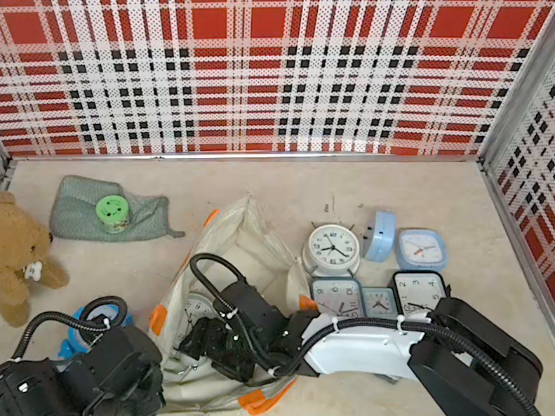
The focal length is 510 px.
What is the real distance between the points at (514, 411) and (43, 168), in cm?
108.1
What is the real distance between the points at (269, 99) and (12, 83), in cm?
56.4
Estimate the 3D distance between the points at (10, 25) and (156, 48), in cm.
28.1
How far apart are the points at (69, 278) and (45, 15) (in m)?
0.512
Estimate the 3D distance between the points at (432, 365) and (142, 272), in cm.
69.2
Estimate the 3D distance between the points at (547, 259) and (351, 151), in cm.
48.2
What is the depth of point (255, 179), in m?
1.223
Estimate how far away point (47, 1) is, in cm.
96.5
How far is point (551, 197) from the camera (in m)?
1.044
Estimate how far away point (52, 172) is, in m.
1.228
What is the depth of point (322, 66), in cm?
109.3
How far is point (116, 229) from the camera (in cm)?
107.7
